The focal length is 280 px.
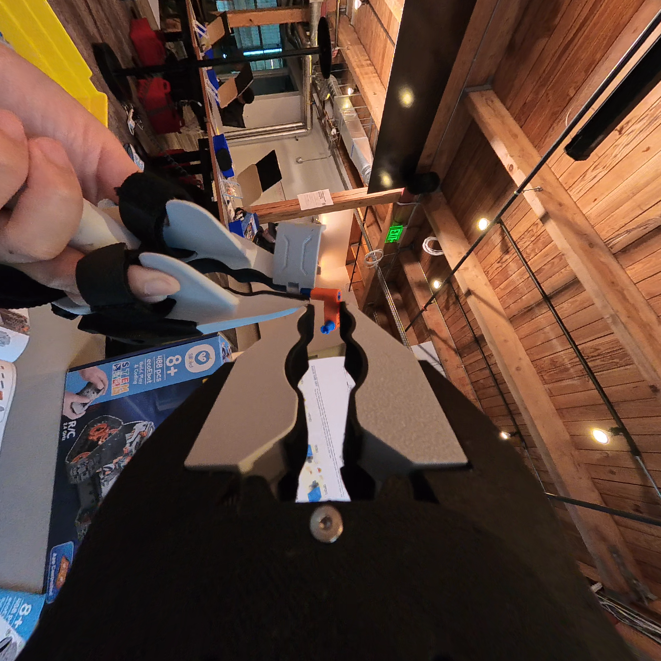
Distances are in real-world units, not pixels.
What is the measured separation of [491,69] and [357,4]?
3644 millimetres

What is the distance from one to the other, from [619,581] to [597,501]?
0.591m

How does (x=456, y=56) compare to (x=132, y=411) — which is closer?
(x=132, y=411)

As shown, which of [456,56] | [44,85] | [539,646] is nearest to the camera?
[539,646]

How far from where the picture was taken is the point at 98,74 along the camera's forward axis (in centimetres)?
221.2

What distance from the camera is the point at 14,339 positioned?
1.079 ft

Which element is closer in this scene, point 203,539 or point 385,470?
point 203,539

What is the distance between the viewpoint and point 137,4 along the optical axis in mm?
3616

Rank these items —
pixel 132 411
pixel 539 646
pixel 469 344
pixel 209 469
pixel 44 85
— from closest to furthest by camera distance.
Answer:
pixel 539 646, pixel 209 469, pixel 44 85, pixel 132 411, pixel 469 344

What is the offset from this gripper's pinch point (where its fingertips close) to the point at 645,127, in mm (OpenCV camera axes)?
(1989, -1264, 1596)

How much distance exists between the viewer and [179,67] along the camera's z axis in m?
2.521

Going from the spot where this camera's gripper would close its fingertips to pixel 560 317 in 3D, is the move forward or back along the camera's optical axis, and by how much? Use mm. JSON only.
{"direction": "forward", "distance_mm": 2440}

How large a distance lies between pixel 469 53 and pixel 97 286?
3.663 metres

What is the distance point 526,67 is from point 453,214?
4.988ft

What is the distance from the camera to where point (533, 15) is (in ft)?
7.364

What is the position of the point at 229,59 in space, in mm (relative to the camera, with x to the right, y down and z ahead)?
(-893, -2391, 2443)

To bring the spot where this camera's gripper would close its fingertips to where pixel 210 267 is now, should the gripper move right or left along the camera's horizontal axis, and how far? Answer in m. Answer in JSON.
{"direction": "left", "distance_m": 0.072}

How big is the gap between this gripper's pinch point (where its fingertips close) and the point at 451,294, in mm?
4490

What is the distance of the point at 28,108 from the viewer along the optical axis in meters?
0.113

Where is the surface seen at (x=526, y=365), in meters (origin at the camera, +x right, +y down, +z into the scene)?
(2.125, 0.379, 3.005)

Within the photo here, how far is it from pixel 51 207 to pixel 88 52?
3.392 meters

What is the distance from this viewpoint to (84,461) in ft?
1.182

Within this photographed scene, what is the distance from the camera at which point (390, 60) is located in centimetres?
437.4

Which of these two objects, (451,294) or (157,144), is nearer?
(157,144)

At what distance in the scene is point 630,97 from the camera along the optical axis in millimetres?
1471

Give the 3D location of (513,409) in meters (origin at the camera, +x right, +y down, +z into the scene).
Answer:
(2.282, 0.979, 3.453)

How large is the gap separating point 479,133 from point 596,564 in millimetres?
4333
